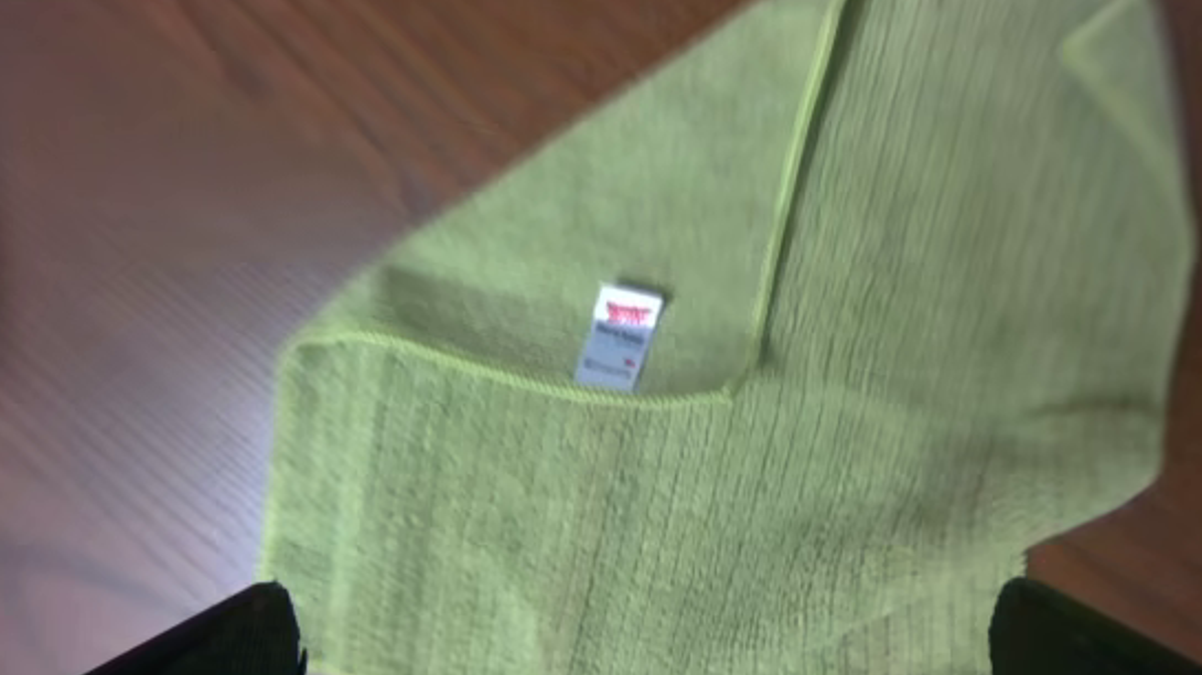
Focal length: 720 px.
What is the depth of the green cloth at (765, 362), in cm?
25.7
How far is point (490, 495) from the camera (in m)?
0.27
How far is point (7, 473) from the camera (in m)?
0.29
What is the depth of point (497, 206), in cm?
25.7
